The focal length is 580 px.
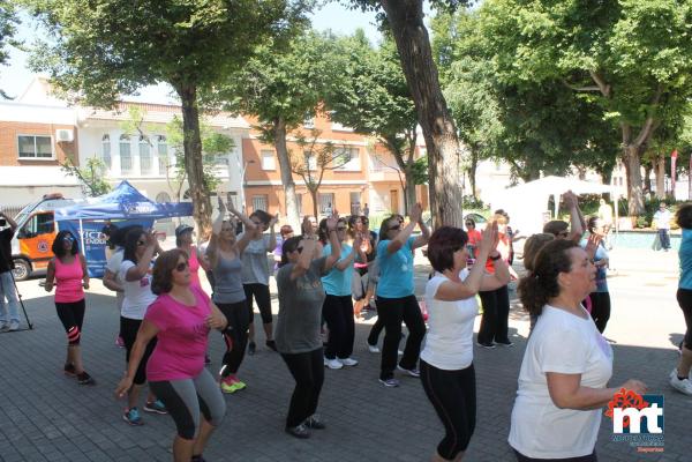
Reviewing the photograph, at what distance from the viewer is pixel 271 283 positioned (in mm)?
15812

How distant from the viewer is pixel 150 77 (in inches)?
549

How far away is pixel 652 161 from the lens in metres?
45.5

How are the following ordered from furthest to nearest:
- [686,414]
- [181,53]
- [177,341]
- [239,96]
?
[239,96]
[181,53]
[686,414]
[177,341]

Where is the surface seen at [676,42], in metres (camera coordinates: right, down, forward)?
(11.02, -6.29, 19.47)

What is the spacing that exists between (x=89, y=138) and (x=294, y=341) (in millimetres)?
35149

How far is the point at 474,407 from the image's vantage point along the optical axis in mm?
3734

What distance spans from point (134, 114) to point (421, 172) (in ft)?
66.5

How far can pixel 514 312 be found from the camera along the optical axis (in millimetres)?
10391

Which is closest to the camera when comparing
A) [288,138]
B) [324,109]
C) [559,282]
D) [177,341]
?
[559,282]

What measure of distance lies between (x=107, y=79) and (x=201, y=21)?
3122mm

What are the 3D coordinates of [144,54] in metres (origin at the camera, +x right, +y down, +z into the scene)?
(-4.57, -4.00, 13.27)

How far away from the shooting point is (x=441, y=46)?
130 ft

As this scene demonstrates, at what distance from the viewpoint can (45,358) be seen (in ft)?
27.2

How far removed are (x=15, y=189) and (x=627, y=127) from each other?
31179 mm

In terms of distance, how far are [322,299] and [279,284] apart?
0.38 m

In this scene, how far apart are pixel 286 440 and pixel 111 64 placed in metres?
12.2

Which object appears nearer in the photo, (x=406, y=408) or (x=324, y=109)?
(x=406, y=408)

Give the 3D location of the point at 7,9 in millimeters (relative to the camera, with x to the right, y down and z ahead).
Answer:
(-7557, -4930, 13031)

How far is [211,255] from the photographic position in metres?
6.18

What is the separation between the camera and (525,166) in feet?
106

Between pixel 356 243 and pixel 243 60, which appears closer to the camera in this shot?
pixel 356 243

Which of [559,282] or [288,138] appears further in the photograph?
[288,138]
